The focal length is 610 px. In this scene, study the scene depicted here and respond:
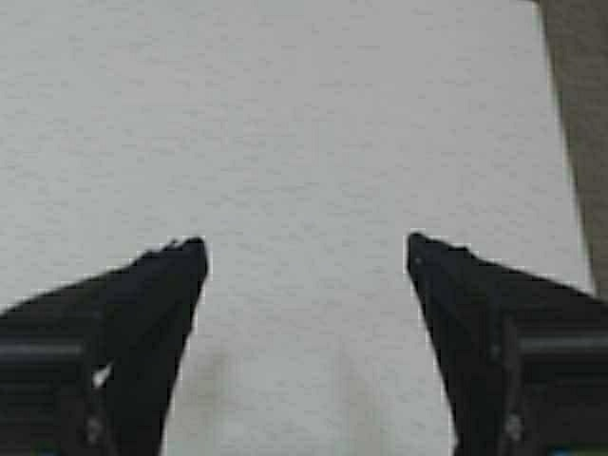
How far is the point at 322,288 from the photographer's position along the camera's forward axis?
16.68 inches

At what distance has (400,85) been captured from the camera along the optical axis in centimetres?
52.6

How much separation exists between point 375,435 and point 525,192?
0.228m

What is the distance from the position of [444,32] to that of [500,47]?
5.4 centimetres

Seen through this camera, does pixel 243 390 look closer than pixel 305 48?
Yes

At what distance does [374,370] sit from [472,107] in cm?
24.9

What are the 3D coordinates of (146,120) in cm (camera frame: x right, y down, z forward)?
(-14.3, -7.3, 47.3)

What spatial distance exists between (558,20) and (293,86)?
1.574 meters

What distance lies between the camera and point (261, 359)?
39.4 cm

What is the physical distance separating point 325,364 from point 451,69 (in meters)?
0.292

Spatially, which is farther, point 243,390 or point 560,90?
point 560,90

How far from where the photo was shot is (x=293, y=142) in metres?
0.481

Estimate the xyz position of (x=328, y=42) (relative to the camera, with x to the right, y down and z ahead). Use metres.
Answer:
(-0.002, -0.152, 0.540)

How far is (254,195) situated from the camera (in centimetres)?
45.3

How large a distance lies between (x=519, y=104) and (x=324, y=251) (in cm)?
23.0

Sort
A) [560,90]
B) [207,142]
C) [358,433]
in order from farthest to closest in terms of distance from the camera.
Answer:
[560,90], [207,142], [358,433]

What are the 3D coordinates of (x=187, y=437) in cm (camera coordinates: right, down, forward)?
(-8.6, 13.4, 36.4)

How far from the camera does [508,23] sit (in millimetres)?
587

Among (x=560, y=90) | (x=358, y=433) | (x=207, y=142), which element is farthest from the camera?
(x=560, y=90)

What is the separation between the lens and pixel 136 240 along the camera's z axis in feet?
1.384

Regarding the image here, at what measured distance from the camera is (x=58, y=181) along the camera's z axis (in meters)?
0.436

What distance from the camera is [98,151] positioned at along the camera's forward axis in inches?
17.83
